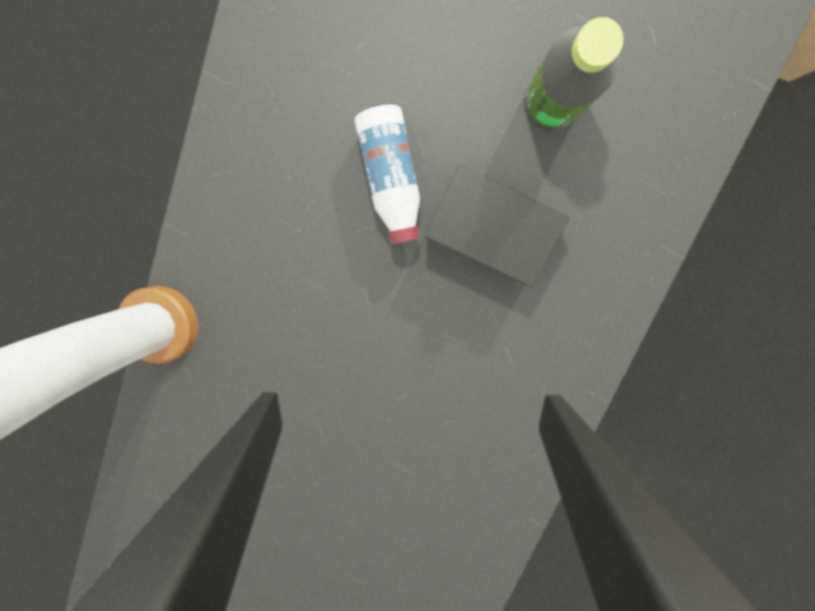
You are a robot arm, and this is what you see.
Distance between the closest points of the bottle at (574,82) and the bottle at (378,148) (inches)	5
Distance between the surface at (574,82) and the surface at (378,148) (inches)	7
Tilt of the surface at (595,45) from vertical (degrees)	90
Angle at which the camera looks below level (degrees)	79
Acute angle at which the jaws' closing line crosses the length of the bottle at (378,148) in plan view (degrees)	77
